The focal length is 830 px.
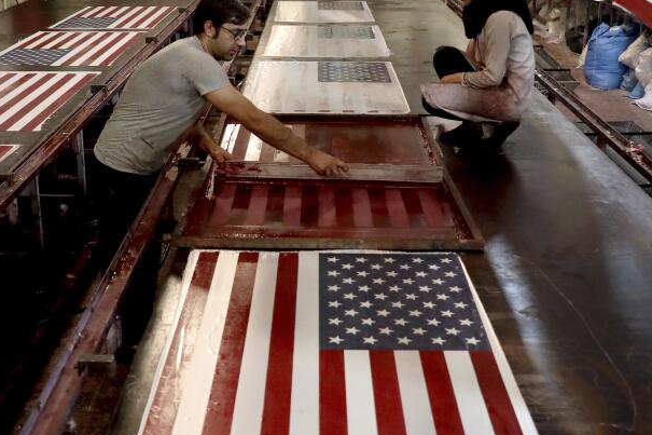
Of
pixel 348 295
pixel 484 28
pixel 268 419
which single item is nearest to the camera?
pixel 268 419

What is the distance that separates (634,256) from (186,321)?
193 centimetres

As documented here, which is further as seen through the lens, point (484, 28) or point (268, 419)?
point (484, 28)

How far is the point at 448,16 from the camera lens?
10450mm

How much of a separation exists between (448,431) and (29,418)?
1118mm

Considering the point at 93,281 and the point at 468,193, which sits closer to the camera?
the point at 468,193

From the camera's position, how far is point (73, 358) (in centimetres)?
244

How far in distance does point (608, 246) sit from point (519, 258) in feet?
1.51

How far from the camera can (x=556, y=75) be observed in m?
10.5

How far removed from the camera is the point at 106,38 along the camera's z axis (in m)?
9.02

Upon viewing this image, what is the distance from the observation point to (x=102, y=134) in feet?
15.0

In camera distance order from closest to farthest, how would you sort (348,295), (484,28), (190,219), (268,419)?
(268,419) < (348,295) < (190,219) < (484,28)

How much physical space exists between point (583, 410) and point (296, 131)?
3105 millimetres

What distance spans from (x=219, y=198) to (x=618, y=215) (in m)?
1.93

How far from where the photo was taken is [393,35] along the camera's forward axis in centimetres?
896

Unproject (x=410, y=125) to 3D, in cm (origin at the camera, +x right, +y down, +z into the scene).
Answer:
(55, -61, 547)

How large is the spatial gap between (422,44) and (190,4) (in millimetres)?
4378

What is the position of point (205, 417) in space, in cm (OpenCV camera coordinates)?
(-34, 56, 238)

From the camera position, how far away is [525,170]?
4734 millimetres

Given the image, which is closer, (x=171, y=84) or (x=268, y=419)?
(x=268, y=419)

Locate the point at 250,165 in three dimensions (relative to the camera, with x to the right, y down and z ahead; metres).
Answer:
(-0.39, -0.27, 4.32)

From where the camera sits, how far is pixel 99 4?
11.3 meters

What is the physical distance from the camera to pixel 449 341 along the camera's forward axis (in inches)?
110
